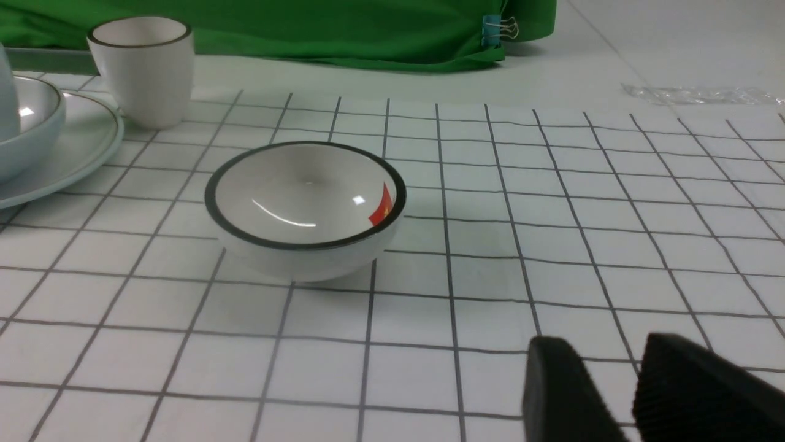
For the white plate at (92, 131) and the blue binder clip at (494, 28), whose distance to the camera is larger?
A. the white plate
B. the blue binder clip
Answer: B. the blue binder clip
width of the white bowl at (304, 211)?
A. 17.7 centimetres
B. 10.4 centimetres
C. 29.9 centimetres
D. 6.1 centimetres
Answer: B. 10.4 centimetres
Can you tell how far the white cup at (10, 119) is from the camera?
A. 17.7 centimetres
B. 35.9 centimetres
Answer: B. 35.9 centimetres
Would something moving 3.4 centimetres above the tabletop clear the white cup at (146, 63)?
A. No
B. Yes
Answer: A. No
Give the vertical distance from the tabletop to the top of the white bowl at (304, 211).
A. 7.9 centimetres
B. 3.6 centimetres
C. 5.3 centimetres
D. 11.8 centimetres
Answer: C. 5.3 centimetres
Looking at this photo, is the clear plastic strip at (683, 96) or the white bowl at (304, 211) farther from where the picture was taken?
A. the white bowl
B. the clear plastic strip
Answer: B. the clear plastic strip
